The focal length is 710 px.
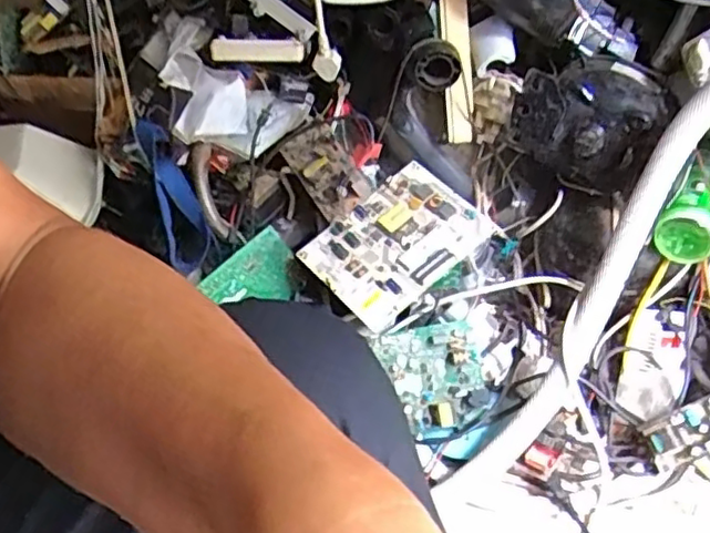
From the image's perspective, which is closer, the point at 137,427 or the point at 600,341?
the point at 137,427

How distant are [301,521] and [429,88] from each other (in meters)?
0.765

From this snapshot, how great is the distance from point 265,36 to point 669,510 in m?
0.715

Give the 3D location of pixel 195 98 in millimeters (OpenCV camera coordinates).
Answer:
(-187, -198, 853)

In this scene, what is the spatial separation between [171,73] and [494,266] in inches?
18.68

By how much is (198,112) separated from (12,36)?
26.1 centimetres

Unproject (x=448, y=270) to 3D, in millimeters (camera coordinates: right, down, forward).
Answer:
(108, 5, 819)

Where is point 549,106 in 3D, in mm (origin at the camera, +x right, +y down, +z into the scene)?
(236, -193, 847)

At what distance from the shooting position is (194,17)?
2.834ft

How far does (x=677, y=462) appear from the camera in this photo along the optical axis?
800mm

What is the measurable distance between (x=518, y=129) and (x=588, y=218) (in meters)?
0.147

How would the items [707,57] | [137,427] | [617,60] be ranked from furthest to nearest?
[617,60], [707,57], [137,427]

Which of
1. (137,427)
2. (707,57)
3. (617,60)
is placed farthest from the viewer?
(617,60)

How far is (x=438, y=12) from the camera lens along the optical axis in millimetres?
905

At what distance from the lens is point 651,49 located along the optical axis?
3.097ft

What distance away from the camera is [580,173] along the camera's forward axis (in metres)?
0.879

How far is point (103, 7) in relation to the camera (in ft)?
2.504

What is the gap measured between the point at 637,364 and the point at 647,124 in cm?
29.4

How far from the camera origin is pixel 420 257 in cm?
83.3

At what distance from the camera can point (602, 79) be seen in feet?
2.739

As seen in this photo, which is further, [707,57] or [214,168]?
[214,168]

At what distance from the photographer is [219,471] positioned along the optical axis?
0.637 feet

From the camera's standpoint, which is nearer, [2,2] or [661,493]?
[661,493]
